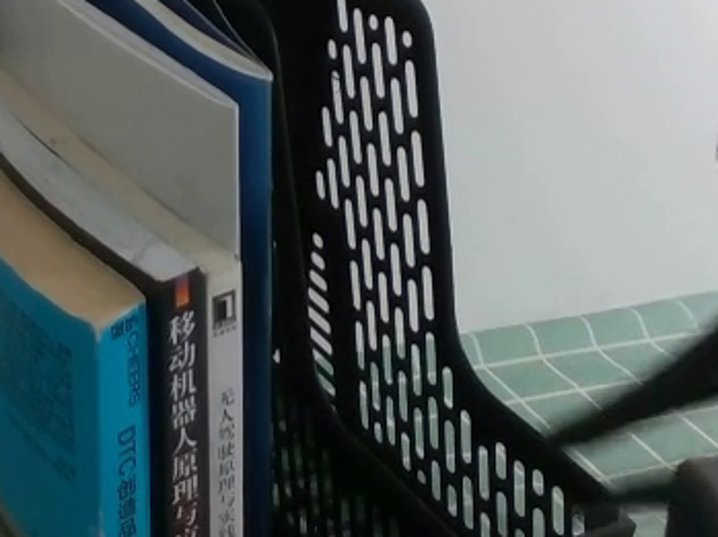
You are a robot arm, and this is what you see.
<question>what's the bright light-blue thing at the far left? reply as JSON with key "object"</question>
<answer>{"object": "book"}</answer>
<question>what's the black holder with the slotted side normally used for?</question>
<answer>keeping books or files upright</answer>
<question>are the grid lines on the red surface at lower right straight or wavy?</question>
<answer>That surface is green, not red, and its white grid lines are slightly wavy.</answer>
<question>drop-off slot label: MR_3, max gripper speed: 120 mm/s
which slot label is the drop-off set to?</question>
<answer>MR_3</answer>
<question>Tell me the distance from the camera to the spot at pixel (33,149).</question>
<answer>16.2 inches</answer>
